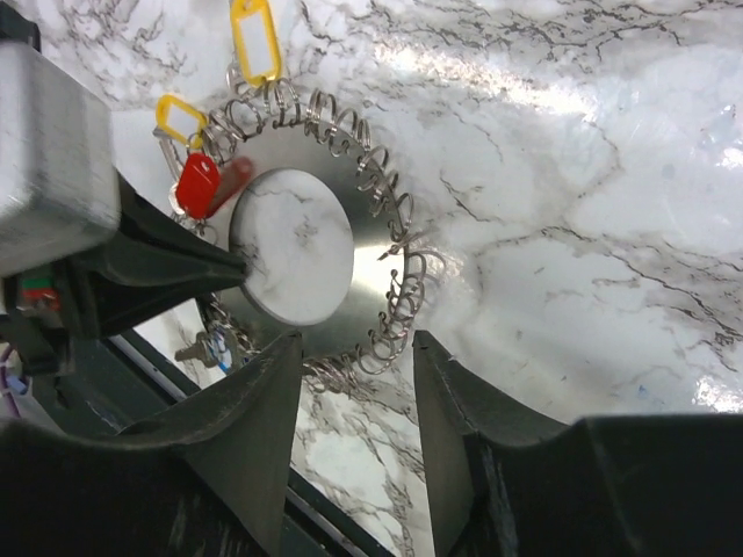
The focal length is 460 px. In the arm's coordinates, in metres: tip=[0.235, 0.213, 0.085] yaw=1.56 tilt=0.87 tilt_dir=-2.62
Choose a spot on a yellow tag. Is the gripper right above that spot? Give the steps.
Yellow tag: pixel (257, 45)
Where the gripper would land: (442, 302)
Error right in the picture ≈ -0.103 m
Error up in the picture ≈ 0.129 m
Picture right, in the arm's axes = (cos(yaw), sin(yaw)) = (cos(1.56), sin(1.56)) = (0.011, 1.000)
Picture up, in the arm's axes = (-sin(yaw), cos(yaw)) = (-1.000, 0.011)
Move = error right × picture right + error up × picture up = -0.103 × (0.011, 1.000) + 0.129 × (-1.000, 0.011) = (-0.130, -0.102) m
Goal = tip + move = (0.235, 0.213) + (-0.130, -0.102) = (0.105, 0.111) m
Distance to move = √((-0.130)² + (-0.102)²) = 0.165 m
Lined up (within 0.02 m)? 0.165 ≥ 0.02, so no
